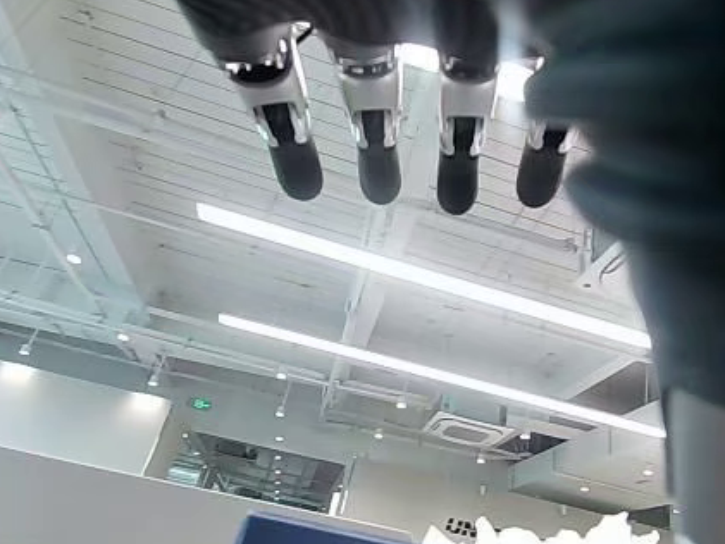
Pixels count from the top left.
Depth ordering question: the spot at column 694, row 412 in front of the spot at column 379, row 76 relative to the camera?
A: No
B: Yes
B: Yes

I'm wondering how far the spot at column 648, row 326 is from the spot at column 484, row 123.
A: 41 centimetres
B: 13 centimetres
C: 23 centimetres
B: 13 centimetres

Please compare the spot at column 598, row 219 and the spot at column 484, row 123 and say which is nearer to the camera.
A: the spot at column 598, row 219
B: the spot at column 484, row 123
A: the spot at column 598, row 219

How far does the spot at column 291, row 133 sit from the spot at column 278, row 35?
A: 6 centimetres
B: 4 centimetres
C: 9 centimetres
A: 6 centimetres

distance from camera to the spot at column 648, row 326?
A: 2 centimetres
B: 3 centimetres
C: 6 centimetres
D: 1 centimetre
C: 6 centimetres

The spot at column 278, row 35 — depth?
A: 1 centimetre
B: 5 centimetres
C: 10 centimetres
D: 3 centimetres
C: 10 centimetres

Work out how far the spot at column 291, row 133 is from the camera's viewpoint.
A: 17 centimetres
B: 10 centimetres
C: 27 centimetres
A: 17 centimetres

